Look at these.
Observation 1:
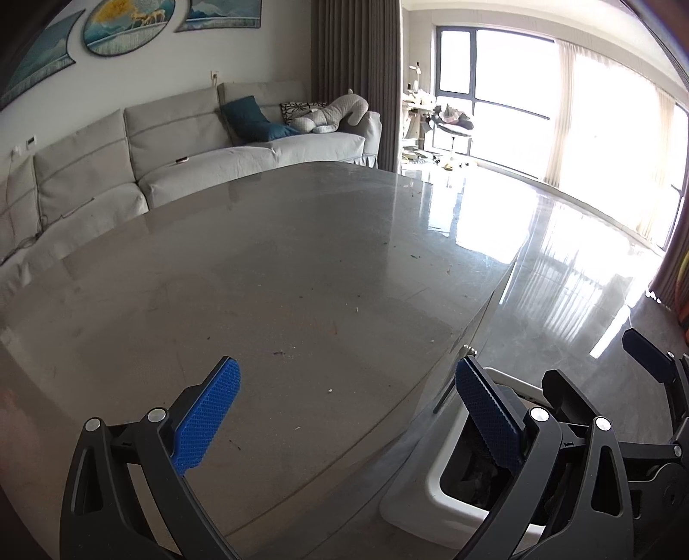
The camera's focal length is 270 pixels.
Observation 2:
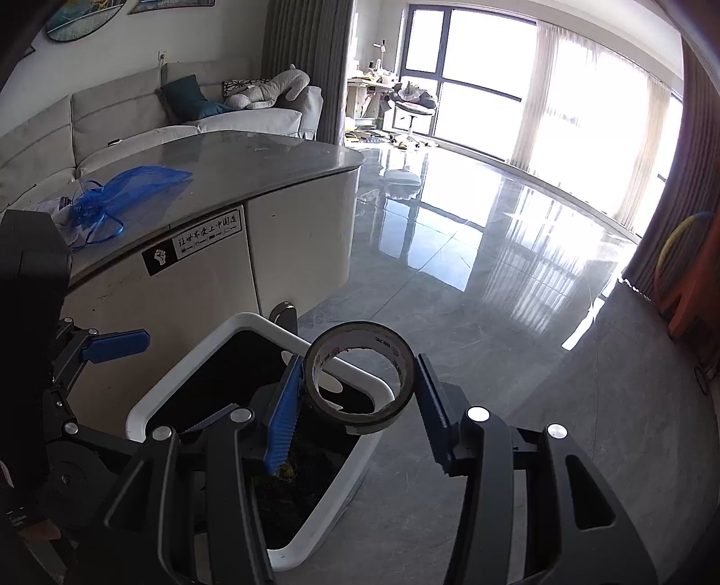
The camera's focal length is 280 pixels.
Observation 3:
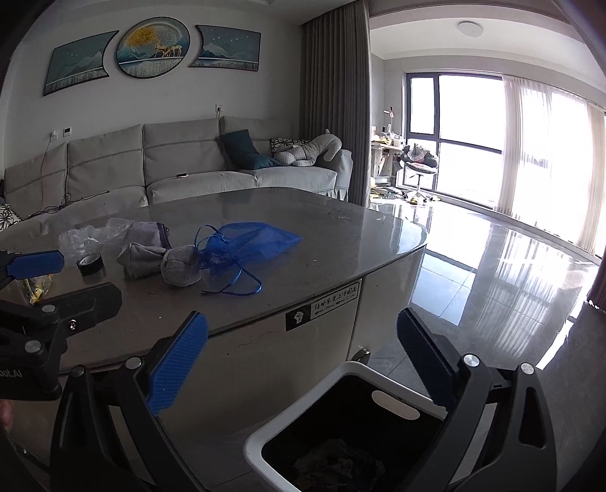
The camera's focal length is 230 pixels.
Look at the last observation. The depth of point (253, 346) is 237 mm.
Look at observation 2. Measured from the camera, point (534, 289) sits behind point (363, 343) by 817 mm.
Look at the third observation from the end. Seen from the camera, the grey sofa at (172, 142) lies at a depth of 1297 mm.
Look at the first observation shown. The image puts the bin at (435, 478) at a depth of 219 mm.
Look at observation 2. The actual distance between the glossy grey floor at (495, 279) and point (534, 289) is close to 191 mm.
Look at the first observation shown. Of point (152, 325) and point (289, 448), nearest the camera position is point (289, 448).
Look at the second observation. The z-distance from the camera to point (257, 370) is 341 mm.
